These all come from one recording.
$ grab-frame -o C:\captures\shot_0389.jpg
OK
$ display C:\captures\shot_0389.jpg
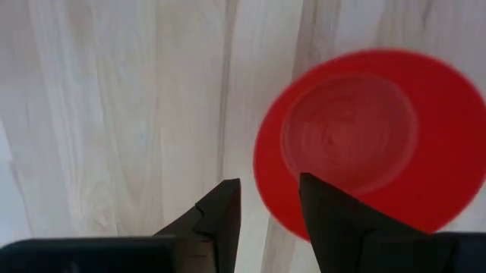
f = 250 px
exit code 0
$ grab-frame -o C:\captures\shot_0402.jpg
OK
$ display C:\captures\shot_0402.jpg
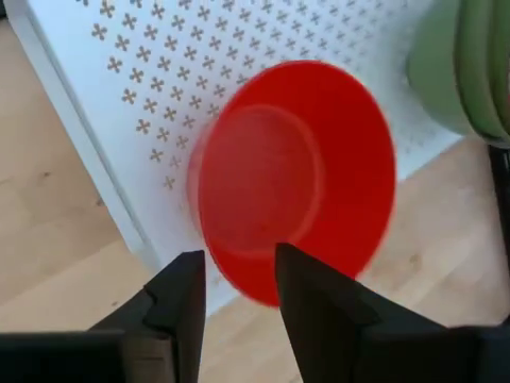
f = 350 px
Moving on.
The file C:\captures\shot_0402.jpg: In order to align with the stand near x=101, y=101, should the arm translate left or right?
left
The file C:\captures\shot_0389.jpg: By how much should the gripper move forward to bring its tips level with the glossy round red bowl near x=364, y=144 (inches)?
about 2.2 inches
